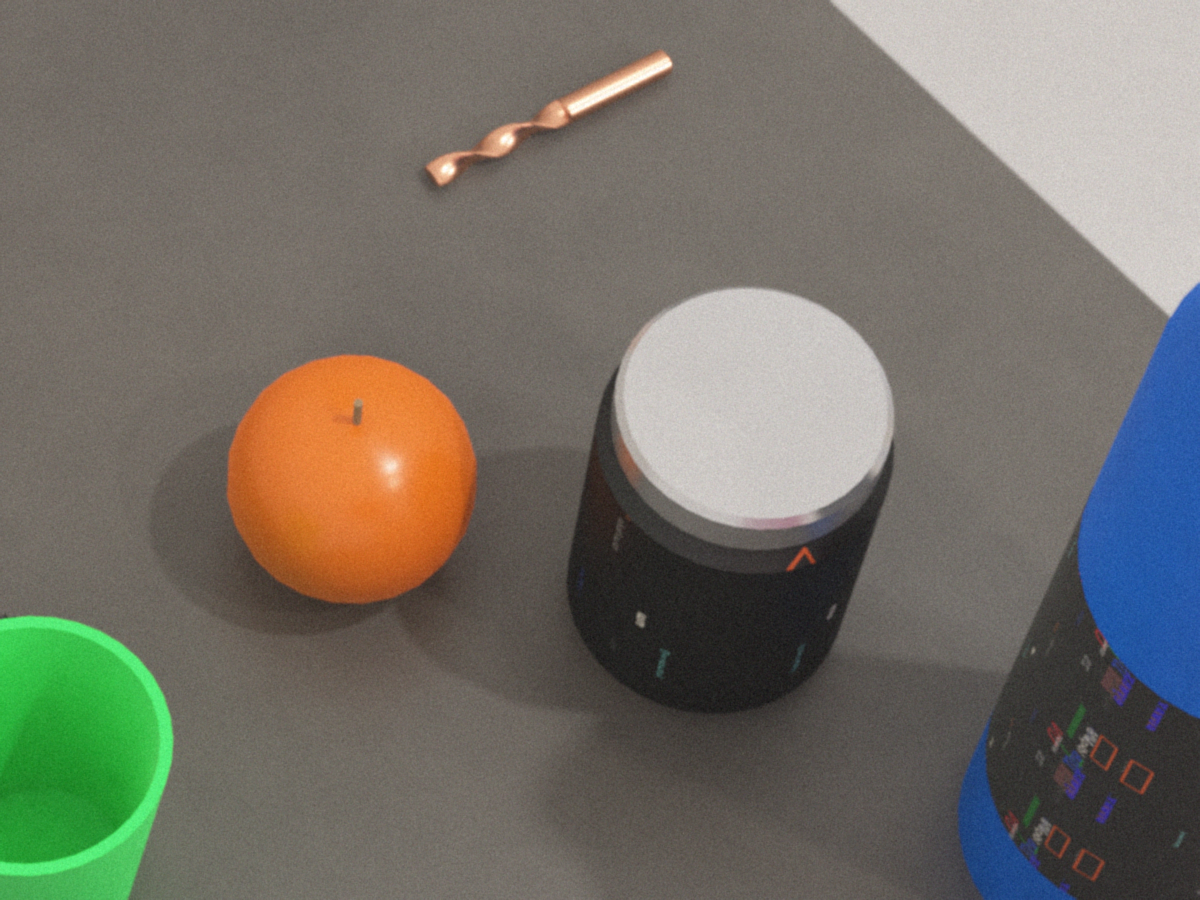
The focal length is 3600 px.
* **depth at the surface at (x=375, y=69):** 110.0 cm
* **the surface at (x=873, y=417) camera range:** 92.7 cm
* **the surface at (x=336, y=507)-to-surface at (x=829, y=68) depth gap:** 15.8 cm
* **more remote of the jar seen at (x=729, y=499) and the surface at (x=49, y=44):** the surface at (x=49, y=44)
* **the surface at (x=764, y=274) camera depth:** 107.7 cm
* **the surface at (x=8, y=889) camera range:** 88.7 cm
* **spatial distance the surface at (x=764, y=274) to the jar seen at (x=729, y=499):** 17.9 cm
